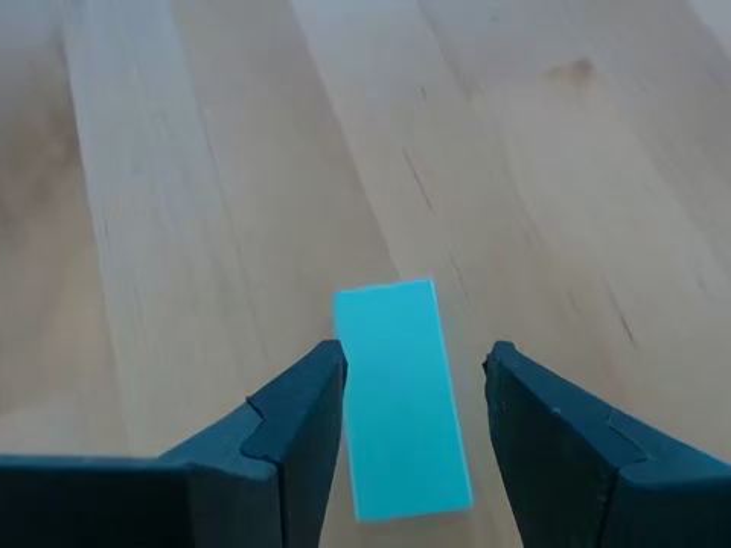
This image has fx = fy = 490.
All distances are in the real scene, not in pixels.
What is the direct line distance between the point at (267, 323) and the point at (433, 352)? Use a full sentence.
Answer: The actual distance between the point at (267, 323) and the point at (433, 352) is close to 5.6 centimeters.
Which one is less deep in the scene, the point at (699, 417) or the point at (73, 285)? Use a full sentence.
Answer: The nearer to the camera, of the point at (699, 417) and the point at (73, 285), is the point at (699, 417).
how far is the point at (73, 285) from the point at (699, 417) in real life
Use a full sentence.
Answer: Measured point to point, the point at (699, 417) and the point at (73, 285) are 20.4 centimeters apart.
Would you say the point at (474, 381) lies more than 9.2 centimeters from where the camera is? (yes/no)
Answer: Yes.
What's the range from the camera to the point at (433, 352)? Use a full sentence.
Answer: The point at (433, 352) lies at roughly 13.9 centimeters from the camera.
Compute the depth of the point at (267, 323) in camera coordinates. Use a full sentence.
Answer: The z-distance from the camera to the point at (267, 323) is 16.1 centimeters.
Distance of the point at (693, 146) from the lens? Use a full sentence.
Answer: The depth of the point at (693, 146) is 17.1 centimeters.
